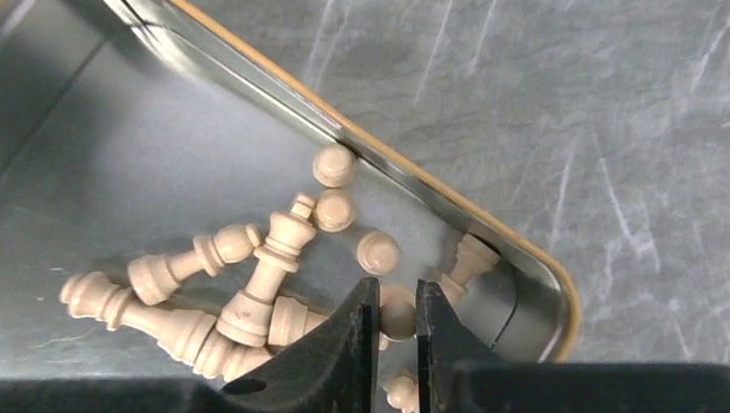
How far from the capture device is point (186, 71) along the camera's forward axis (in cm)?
19.6

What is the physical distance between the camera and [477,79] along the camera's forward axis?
20.7 cm

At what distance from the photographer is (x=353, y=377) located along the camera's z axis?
9.5 centimetres

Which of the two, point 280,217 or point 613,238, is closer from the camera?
point 280,217

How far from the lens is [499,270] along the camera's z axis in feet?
0.652

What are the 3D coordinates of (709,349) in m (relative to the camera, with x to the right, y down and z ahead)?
(0.153, 0.064, 0.209)

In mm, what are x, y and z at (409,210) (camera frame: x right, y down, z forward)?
(18, 2, 199)

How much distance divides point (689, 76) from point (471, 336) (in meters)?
0.190

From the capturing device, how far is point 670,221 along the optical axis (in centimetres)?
21.1

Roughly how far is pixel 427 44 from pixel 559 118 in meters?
0.063

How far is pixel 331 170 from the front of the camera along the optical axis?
0.171 meters

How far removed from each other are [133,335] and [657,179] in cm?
21.8

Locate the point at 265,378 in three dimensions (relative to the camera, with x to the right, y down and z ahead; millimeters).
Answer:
(-15, 27, 80)

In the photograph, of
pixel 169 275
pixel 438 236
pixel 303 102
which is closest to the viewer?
pixel 303 102

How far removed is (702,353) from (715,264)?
4.0 centimetres

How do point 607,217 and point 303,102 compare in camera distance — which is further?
point 607,217

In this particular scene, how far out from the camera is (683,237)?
0.211 meters

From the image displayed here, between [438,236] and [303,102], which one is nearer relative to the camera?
[303,102]

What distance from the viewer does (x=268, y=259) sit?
179 mm

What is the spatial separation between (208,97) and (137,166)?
0.035 meters

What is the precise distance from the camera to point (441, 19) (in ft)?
0.680

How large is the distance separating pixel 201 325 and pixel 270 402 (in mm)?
120

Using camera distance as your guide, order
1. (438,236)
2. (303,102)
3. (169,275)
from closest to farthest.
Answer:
(303,102)
(169,275)
(438,236)
